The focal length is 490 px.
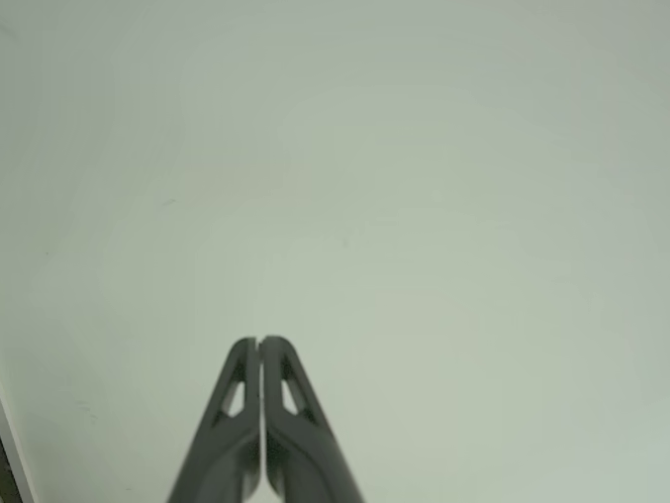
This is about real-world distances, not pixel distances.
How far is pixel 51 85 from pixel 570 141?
0.62m

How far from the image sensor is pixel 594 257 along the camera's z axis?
28.18 inches

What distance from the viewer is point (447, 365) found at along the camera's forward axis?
0.76 m

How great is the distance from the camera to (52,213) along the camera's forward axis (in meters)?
0.59

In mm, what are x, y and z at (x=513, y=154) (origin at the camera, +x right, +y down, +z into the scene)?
(213, -115, 648)

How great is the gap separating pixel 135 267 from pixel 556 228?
56.6 cm

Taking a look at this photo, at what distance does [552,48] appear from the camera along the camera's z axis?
0.61m

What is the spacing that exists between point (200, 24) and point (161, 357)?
17.78 inches

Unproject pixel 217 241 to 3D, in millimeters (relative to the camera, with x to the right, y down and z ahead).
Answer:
(-157, -14, 635)

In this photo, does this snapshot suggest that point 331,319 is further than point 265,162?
Yes

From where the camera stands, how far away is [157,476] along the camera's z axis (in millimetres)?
778

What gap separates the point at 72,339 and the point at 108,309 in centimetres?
8.3

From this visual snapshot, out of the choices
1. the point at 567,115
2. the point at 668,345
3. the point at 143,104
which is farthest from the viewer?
the point at 668,345

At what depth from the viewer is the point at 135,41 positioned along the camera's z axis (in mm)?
536

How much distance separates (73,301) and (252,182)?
0.31 m

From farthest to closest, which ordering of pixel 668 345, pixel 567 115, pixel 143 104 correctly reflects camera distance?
1. pixel 668 345
2. pixel 567 115
3. pixel 143 104

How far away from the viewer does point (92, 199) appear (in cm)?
59.1

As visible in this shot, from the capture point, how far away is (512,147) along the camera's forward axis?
64.5 cm

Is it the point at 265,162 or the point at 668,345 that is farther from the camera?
the point at 668,345

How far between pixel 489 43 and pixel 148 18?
0.38 metres

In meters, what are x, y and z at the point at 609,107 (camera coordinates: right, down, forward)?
(0.319, -0.167, 0.644)

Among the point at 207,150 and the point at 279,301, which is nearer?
the point at 207,150

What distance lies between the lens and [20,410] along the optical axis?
69.6 centimetres
